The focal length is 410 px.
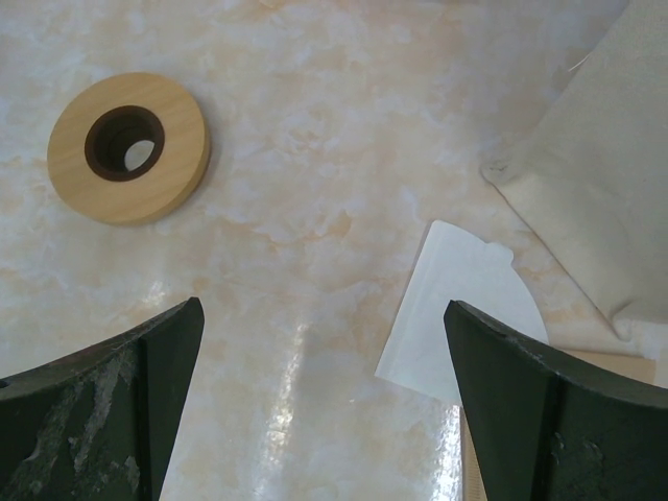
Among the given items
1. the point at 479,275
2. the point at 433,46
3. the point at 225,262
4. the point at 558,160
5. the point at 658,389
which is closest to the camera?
the point at 658,389

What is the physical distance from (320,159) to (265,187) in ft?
0.154

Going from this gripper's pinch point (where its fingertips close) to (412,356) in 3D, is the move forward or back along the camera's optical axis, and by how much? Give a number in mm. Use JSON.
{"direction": "forward", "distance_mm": 125}

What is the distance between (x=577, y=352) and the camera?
0.264 metres

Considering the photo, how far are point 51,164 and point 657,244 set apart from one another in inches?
15.53

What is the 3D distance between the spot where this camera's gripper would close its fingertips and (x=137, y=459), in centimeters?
7.3

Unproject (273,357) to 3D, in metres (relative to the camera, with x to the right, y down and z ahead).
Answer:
(-0.041, 0.072, 0.283)

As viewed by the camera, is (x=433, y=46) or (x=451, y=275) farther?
(x=433, y=46)

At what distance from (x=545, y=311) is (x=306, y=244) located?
0.561ft

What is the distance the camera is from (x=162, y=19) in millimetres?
350

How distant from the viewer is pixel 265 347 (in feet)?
0.934

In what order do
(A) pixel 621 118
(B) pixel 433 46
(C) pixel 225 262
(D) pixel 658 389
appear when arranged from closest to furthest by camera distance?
1. (D) pixel 658 389
2. (A) pixel 621 118
3. (C) pixel 225 262
4. (B) pixel 433 46

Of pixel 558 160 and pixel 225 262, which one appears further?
pixel 225 262

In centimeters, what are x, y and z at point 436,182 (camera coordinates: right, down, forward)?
(7.6, -5.3, 30.0)

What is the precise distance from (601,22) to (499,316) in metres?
0.249

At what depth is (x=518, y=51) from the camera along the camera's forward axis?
1.042 feet

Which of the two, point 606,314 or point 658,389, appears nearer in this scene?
point 658,389

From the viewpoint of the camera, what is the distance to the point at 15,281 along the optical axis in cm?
30.9

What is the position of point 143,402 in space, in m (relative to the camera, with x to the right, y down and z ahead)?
(-0.047, 0.037, 0.101)

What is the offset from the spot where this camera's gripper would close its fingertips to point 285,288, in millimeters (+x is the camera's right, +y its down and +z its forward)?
(-31, 5, 143)

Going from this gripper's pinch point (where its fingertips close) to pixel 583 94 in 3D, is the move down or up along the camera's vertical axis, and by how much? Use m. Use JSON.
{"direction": "up", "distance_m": 0.095}

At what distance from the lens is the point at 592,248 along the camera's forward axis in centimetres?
26.4

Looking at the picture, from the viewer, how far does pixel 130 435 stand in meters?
0.095

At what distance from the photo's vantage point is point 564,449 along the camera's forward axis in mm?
76

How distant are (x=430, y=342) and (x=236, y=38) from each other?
0.949ft

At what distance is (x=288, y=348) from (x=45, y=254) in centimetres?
20.4

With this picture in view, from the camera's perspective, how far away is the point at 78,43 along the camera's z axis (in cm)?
35.1
